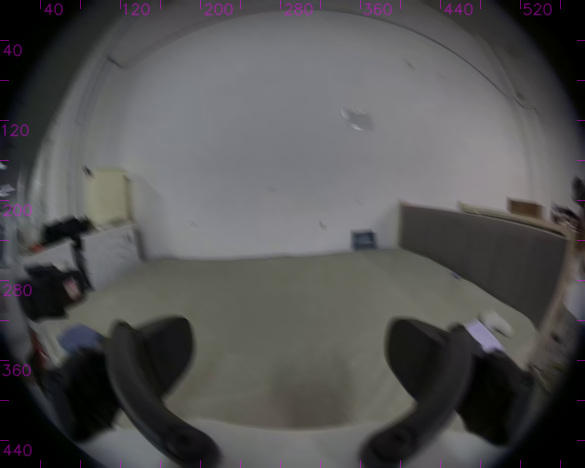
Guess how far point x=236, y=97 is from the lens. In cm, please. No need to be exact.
98
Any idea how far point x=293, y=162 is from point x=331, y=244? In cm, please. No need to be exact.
62
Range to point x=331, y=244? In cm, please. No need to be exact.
121
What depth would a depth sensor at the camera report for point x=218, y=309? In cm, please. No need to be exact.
55
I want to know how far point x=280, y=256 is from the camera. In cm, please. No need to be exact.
114
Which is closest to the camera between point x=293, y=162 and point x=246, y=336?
point x=246, y=336
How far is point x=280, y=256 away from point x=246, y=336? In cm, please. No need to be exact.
73
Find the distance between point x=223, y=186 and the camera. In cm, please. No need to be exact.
112
